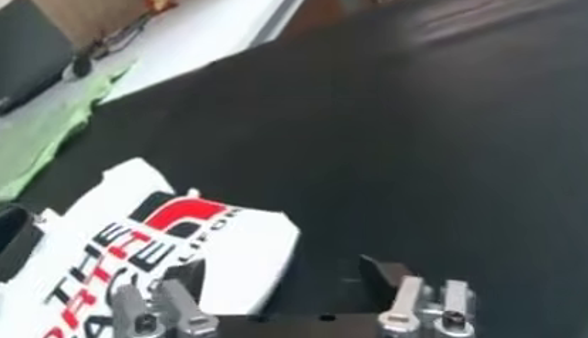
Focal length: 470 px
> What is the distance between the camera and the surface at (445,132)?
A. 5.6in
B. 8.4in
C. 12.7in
C.
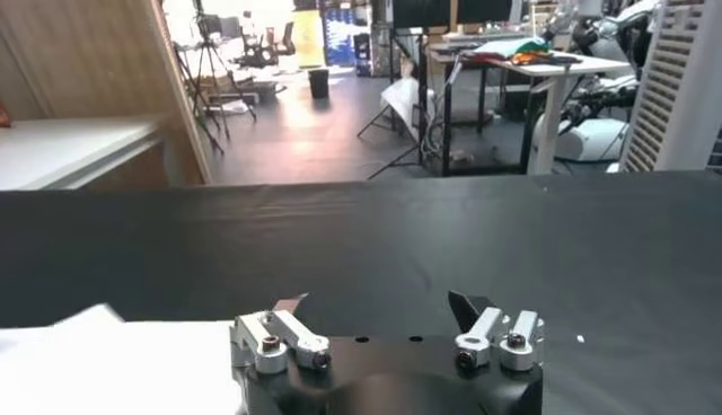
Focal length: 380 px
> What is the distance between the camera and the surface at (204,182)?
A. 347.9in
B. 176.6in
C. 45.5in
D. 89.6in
C.
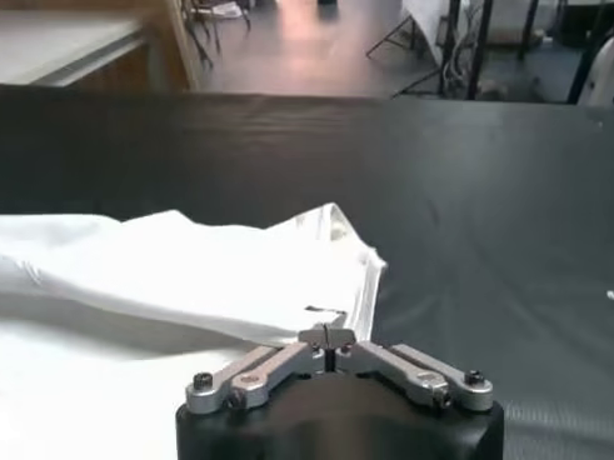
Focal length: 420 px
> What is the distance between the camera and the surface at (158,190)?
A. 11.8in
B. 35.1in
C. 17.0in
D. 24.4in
C.
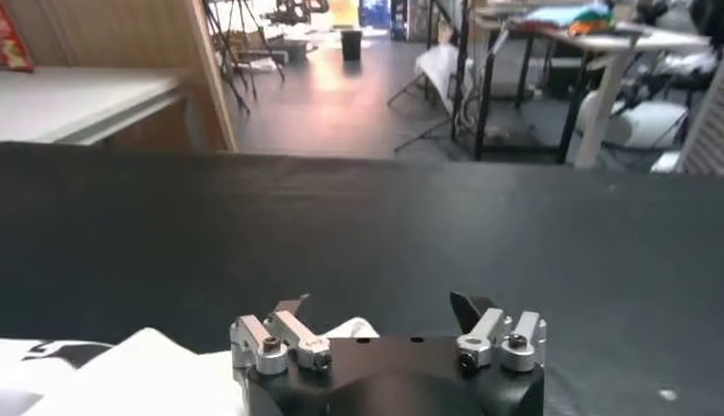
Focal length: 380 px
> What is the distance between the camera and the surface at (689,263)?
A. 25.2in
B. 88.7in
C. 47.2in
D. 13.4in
D.
